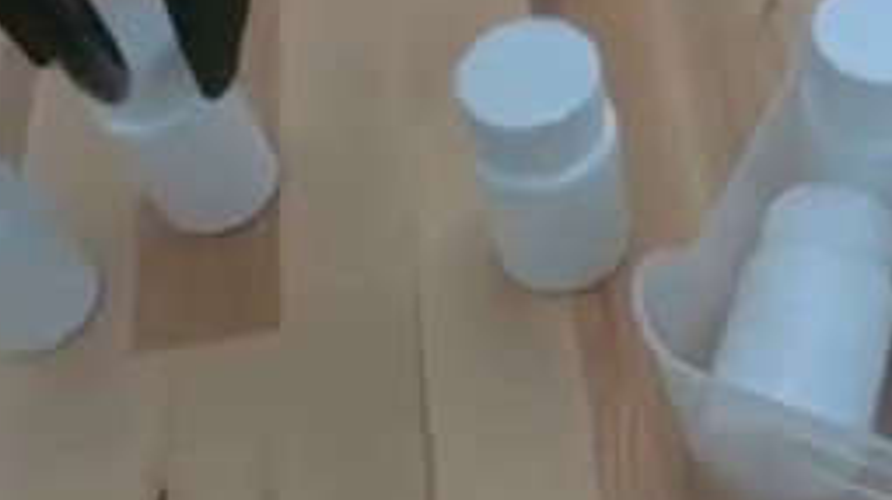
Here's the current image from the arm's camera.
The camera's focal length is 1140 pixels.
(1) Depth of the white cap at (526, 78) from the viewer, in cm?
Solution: 27 cm
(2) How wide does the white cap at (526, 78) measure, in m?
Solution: 0.03 m
